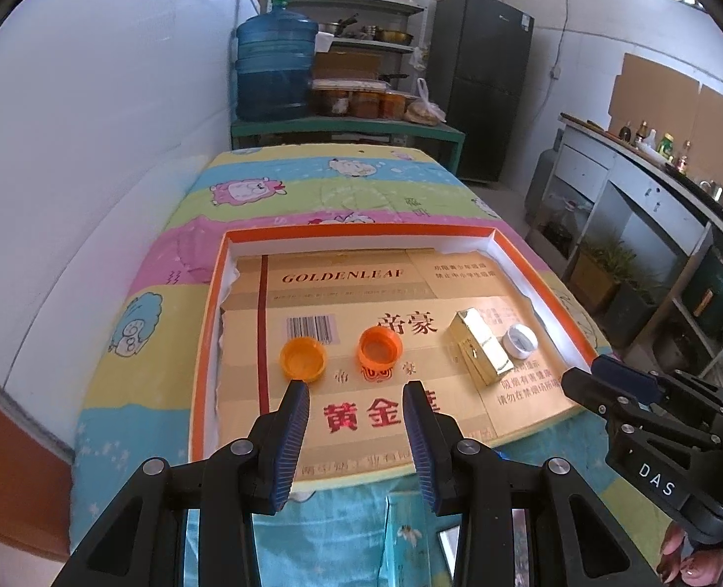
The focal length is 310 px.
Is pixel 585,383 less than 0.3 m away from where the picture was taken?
Yep
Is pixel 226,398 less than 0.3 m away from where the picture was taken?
Yep
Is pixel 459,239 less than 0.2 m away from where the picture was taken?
Nope
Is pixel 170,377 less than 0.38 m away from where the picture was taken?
Yep
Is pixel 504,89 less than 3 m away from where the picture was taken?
Yep
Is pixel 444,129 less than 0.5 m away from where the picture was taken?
Nope
